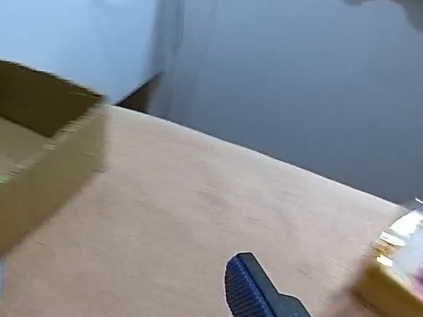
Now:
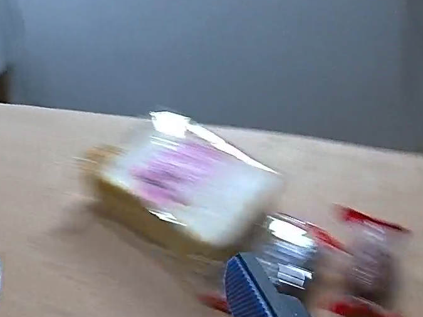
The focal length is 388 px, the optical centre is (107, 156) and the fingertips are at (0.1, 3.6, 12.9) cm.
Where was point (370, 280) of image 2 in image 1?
out of view
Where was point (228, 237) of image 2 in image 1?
out of view
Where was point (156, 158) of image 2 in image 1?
out of view
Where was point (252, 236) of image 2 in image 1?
out of view
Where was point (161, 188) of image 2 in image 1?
out of view
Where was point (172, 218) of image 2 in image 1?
out of view
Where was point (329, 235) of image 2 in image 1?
out of view
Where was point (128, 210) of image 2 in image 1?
[395, 305]
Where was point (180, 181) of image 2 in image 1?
out of view
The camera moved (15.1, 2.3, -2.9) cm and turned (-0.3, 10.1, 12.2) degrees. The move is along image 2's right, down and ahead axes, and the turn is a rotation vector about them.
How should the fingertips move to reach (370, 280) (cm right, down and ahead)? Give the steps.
In image 1: out of view, so can't triangulate
Depth by eye ≈ 16.8 cm
Right of the camera ≈ 14.4 cm
Down from the camera ≈ 6.8 cm
From the fingertips = (right, down, depth) - fingertips = (14.4, 6.8, 16.8) - (0.1, 3.6, 12.9) = (14.3, 3.2, 3.9) cm
Would closing now pinch that exact spot? no
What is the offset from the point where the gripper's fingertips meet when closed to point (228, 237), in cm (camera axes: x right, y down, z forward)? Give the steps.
In image 1: out of view, so can't triangulate
Depth by eye ≈ 20.2 cm
Right of the camera ≈ 6.6 cm
Down from the camera ≈ 4.4 cm
From the fingertips = (right, down, depth) - fingertips = (6.6, 4.4, 20.2) - (0.1, 3.6, 12.9) = (6.5, 0.8, 7.3) cm
Would closing now pinch that exact spot? no
